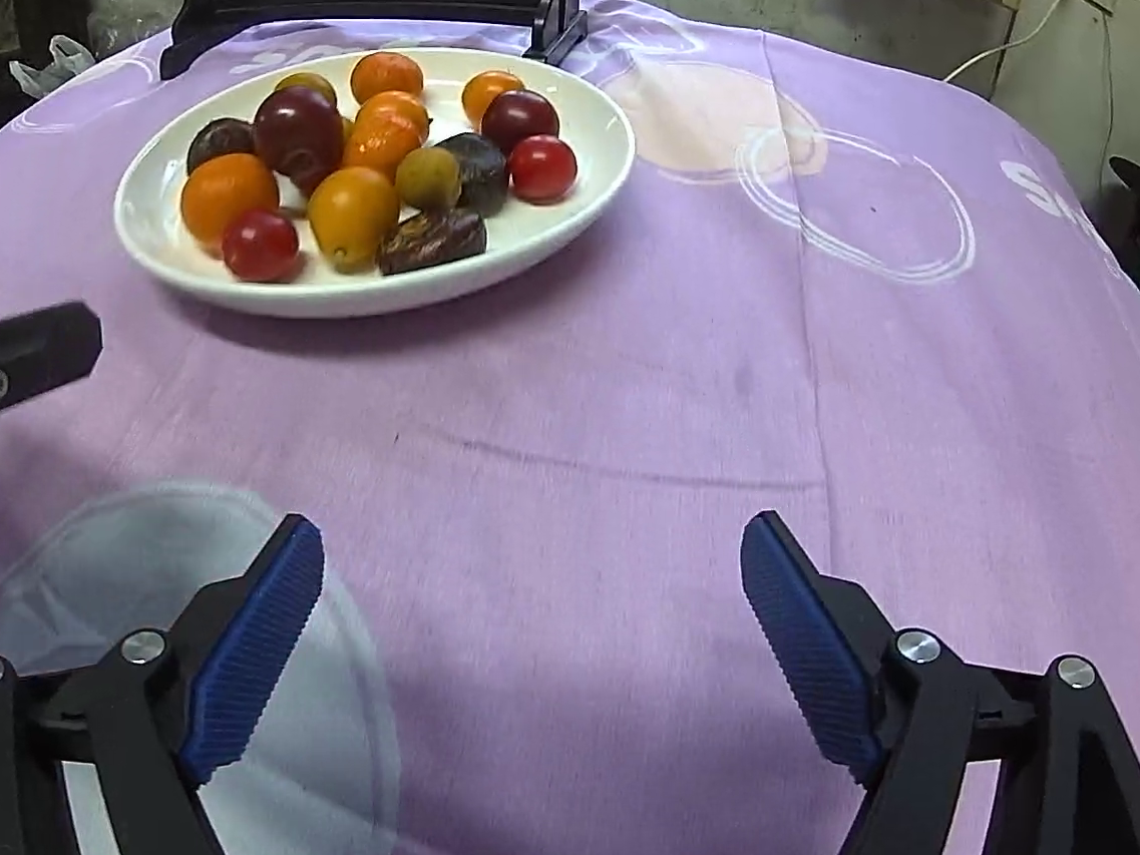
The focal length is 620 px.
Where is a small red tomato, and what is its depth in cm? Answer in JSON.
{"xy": [538, 163], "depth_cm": 26.6}
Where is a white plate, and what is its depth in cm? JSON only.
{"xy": [332, 295], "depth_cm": 19.0}
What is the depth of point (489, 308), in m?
0.239
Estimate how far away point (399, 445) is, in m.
0.194
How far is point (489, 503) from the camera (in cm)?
18.2
